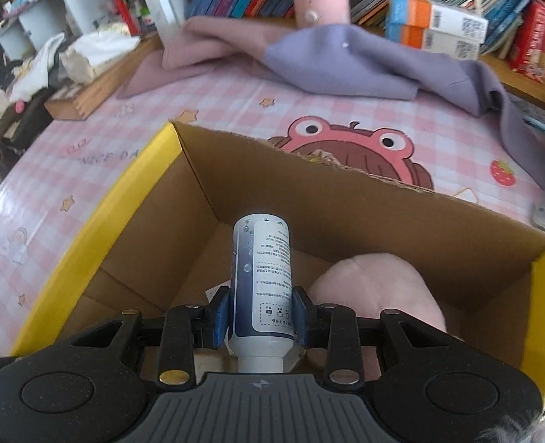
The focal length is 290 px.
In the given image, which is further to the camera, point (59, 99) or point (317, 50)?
point (59, 99)

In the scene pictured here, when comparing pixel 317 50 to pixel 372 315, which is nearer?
pixel 372 315

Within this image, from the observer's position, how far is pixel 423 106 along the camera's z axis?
317mm

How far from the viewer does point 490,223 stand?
109mm

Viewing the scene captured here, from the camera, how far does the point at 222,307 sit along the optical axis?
106 mm

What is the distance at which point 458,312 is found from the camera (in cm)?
18.3

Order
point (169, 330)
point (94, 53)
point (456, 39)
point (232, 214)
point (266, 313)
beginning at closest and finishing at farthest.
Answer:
point (169, 330) < point (266, 313) < point (232, 214) < point (456, 39) < point (94, 53)

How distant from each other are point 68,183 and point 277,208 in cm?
32.9

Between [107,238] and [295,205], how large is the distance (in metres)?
0.115

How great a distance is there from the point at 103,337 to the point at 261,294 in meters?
0.066

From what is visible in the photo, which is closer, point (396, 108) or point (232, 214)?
point (232, 214)

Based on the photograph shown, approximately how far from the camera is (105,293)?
153mm

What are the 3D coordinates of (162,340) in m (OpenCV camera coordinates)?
(-0.030, 0.032, 0.070)

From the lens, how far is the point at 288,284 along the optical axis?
12.8 centimetres

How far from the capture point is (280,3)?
0.407 metres

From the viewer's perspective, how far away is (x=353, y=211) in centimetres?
15.6

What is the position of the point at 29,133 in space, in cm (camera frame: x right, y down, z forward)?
(-60.5, -22.4, 50.8)

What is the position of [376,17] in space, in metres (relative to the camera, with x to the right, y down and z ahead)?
(0.170, -0.324, 0.356)

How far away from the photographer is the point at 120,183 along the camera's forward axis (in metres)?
0.146

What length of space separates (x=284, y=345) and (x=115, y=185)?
0.400 feet

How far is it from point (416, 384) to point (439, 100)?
387 millimetres

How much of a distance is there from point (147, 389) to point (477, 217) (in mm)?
143

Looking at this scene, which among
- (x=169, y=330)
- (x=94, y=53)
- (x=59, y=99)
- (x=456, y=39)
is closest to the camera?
(x=169, y=330)
